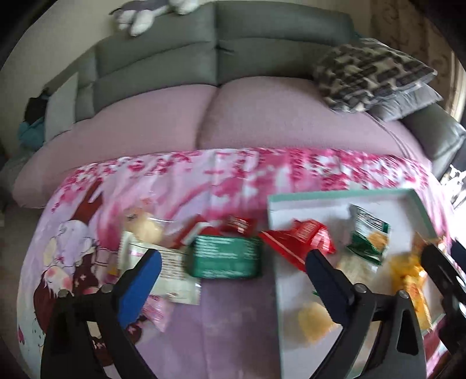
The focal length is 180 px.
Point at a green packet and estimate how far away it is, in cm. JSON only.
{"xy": [215, 257], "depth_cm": 16.4}
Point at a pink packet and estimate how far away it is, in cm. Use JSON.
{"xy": [157, 308], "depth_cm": 15.0}
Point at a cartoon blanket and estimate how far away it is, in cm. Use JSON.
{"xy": [227, 337], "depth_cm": 14.6}
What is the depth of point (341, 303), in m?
0.06
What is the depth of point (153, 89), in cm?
70.0
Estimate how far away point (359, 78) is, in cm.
31.6
